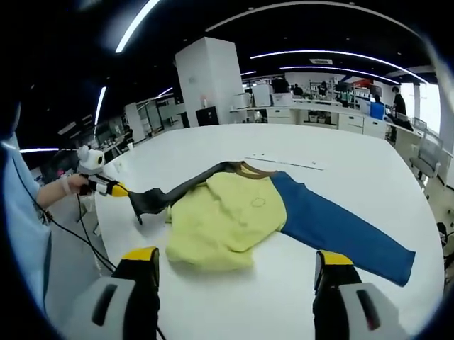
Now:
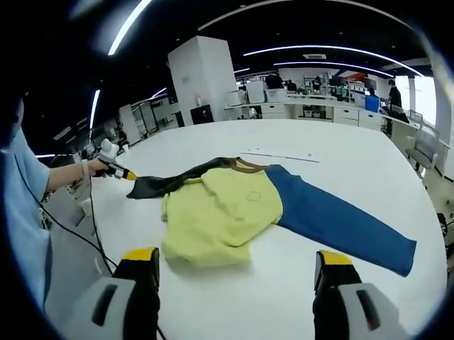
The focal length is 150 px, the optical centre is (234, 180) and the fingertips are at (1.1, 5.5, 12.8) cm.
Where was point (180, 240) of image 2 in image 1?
[184, 244]
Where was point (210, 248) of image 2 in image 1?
[214, 252]
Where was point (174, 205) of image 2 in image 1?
[178, 208]
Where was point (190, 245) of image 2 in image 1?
[194, 249]
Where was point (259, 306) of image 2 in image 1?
[260, 310]
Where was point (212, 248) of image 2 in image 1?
[216, 252]
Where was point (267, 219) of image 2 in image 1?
[271, 226]
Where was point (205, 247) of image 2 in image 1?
[208, 252]
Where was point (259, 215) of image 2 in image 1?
[263, 222]
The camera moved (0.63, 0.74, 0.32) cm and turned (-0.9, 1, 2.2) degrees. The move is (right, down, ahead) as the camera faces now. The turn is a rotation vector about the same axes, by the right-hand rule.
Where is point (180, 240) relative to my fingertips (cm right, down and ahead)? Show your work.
Same point in image 1: (184, 244)
Lens distortion: small
Corrected for the turn = (184, 244) rotated by (0.9, -1, -2.2) degrees = (184, 244)
Shift in x = 184 - 180 = 4 px, too small to triangulate
Depth ≈ 20.7 cm
Right of the camera ≈ -8.4 cm
Down from the camera ≈ 9.3 cm
From the fingertips = (right, down, depth) - fingertips = (-8.4, 9.3, 20.7) - (1.1, 5.5, 12.8) = (-9.5, 3.8, 7.9) cm
Is that point where the fingertips would close? no
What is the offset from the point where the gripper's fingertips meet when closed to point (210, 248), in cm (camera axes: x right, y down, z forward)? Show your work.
Same point in image 1: (214, 252)
Lens distortion: small
Corrected for the turn = (214, 252) rotated by (0.9, -1, -2.2) degrees = (214, 250)
Shift in x = 214 - 210 = 4 px, too small to triangulate
Depth ≈ 19.3 cm
Right of the camera ≈ -3.4 cm
Down from the camera ≈ 9.5 cm
From the fingertips = (right, down, depth) - fingertips = (-3.4, 9.5, 19.3) - (1.1, 5.5, 12.8) = (-4.5, 4.0, 6.5) cm
Is that point where the fingertips would close? no
